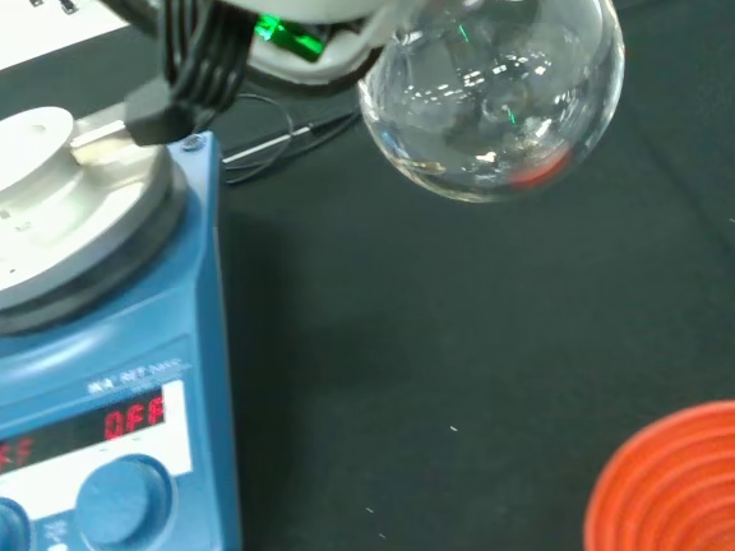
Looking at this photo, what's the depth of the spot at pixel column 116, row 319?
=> It's about 36.4 cm away.
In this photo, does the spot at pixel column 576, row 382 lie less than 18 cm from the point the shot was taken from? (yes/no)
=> No.
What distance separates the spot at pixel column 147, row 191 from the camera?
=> Its depth is about 38.0 cm.
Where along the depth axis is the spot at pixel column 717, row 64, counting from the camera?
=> The spot at pixel column 717, row 64 sits about 47.1 cm away.
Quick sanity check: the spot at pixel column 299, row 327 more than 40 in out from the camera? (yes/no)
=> No.
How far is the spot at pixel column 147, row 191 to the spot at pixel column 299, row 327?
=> About 10.3 cm.
